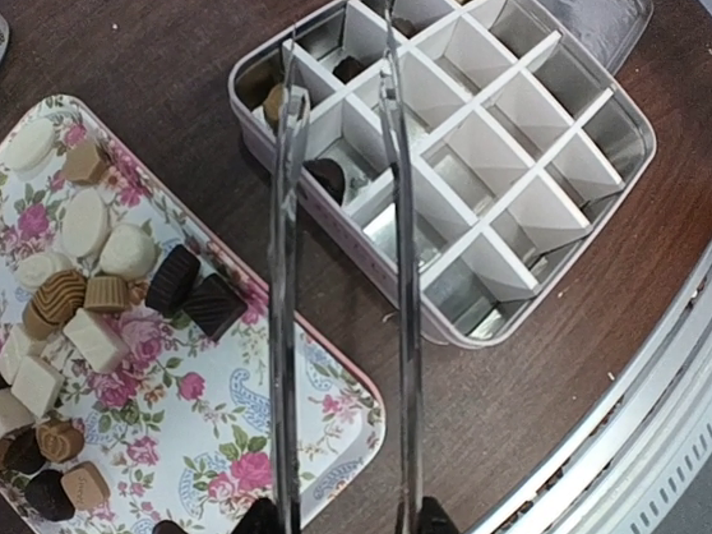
The real width of the chocolate seen at <215, 307> is roughly 1.0in.
The camera sees the chocolate seen at <215, 307> at a depth of 8.2in.
From where the picture was taken, the flowered tray is about 8.5in away.
